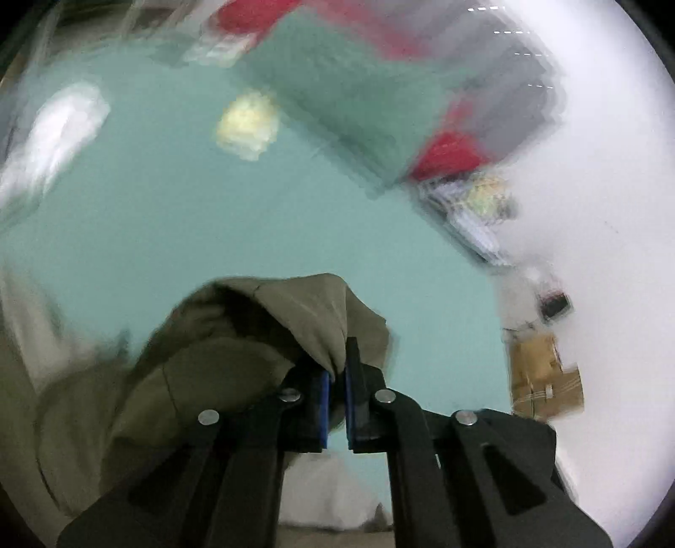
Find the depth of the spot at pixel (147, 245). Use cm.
22.5

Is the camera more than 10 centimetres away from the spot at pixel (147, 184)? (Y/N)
Y

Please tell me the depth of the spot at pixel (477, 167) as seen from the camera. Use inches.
28.5

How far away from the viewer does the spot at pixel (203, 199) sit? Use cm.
29.6

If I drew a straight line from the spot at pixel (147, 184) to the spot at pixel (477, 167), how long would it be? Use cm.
90.0

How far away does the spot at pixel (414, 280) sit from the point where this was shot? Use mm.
491

